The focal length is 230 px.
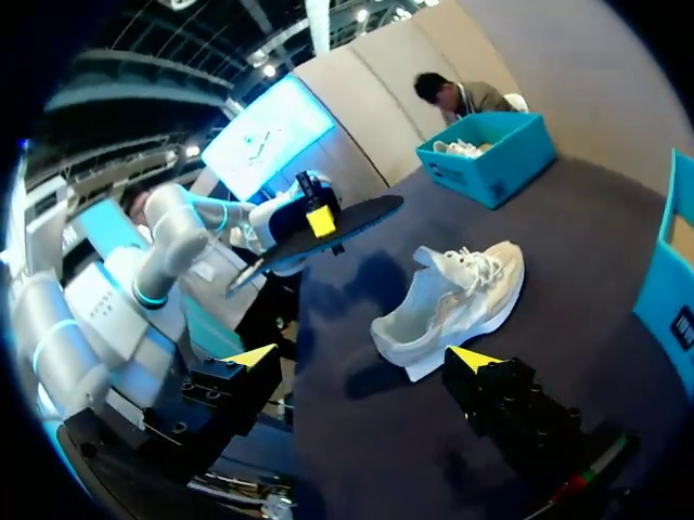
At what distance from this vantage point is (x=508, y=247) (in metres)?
0.323

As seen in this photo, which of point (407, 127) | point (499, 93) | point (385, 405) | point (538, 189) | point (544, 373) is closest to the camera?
point (544, 373)

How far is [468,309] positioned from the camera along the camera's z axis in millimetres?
297

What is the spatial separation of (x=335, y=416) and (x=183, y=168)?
5.524m

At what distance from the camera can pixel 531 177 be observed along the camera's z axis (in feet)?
1.478

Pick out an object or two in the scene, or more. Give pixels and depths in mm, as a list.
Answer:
- shoe (454, 298): 281 mm

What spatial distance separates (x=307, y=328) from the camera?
63.9 cm

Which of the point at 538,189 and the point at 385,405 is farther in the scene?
the point at 538,189

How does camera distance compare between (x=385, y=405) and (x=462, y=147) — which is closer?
(x=385, y=405)

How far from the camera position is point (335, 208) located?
1.056ft

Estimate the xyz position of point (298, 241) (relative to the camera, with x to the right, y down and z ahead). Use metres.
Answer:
(-0.078, -0.032, 0.273)

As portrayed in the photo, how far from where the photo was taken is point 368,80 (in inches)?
64.64

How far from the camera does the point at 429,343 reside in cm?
29.2

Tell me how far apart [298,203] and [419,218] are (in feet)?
1.472

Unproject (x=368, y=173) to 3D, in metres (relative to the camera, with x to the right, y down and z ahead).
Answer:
(0.055, -0.871, 2.020)

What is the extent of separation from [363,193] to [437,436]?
6.829ft

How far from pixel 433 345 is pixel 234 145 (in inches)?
78.58

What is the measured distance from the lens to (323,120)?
5.164 feet
